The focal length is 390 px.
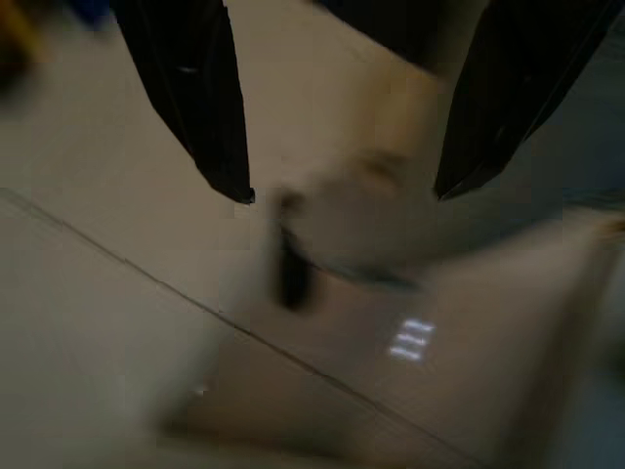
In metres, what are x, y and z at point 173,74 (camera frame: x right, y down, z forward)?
(-0.024, -0.030, 0.067)

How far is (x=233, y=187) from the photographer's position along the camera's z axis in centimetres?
9.8

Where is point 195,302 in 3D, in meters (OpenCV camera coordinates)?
(-0.176, 0.086, 0.581)

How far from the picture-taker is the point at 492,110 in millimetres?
80

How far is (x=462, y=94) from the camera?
0.308 feet

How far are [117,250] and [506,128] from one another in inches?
23.63

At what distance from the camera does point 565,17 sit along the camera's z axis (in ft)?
0.21

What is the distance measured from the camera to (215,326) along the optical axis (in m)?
0.58

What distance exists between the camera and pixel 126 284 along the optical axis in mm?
570

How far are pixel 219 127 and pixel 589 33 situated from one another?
6.8 cm

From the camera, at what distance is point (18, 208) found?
1.863 ft

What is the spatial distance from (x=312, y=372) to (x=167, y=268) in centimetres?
27.4

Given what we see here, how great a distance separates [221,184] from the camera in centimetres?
9.7

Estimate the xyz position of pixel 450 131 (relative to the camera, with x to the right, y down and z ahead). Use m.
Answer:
(0.037, -0.031, 0.103)

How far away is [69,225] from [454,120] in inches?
24.38

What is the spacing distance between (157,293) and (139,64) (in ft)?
1.82

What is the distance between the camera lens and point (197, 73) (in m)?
0.07

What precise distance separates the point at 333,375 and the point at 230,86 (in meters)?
0.58
